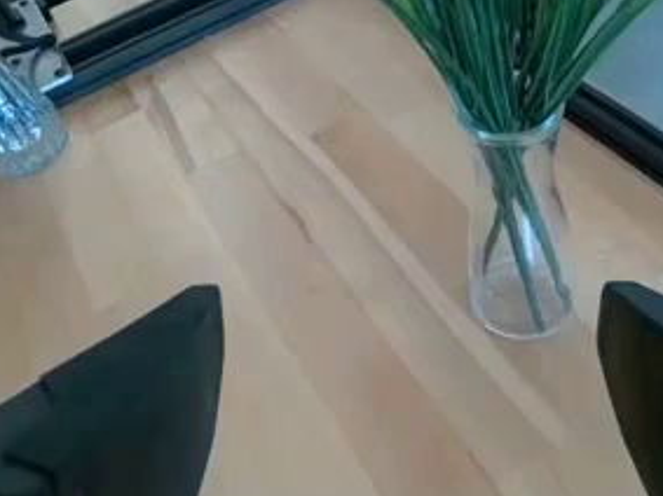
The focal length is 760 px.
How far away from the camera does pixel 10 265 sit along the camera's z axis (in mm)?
543

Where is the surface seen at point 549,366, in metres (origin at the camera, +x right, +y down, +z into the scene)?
(0.113, 0.061, 0.399)

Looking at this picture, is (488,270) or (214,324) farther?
(488,270)

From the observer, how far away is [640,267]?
1.395 ft

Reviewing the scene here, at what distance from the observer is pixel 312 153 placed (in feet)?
1.802

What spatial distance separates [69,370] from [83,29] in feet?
2.436

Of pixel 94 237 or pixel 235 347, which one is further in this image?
pixel 94 237

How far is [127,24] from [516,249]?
483 millimetres

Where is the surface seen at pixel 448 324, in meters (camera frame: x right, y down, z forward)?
(0.066, 0.042, 0.429)

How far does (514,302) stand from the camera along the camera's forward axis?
40.2 cm

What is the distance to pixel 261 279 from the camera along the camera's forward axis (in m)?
0.482

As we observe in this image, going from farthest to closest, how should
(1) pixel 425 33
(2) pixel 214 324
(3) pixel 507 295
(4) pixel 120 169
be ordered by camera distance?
(4) pixel 120 169
(3) pixel 507 295
(1) pixel 425 33
(2) pixel 214 324

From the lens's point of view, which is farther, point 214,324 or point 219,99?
point 219,99

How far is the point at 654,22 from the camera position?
1917 mm

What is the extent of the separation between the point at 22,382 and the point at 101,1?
46.2cm

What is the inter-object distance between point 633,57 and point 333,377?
1.698 meters

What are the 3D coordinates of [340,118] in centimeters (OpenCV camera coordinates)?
(0.7, -9.9, 56.8)

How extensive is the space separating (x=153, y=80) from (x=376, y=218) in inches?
11.04

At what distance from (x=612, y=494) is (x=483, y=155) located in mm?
165

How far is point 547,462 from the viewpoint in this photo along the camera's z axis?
36.7 centimetres

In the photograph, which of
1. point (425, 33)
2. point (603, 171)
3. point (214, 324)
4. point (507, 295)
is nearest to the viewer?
point (214, 324)

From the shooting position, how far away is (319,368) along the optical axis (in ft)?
1.410

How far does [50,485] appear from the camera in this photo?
0.186ft
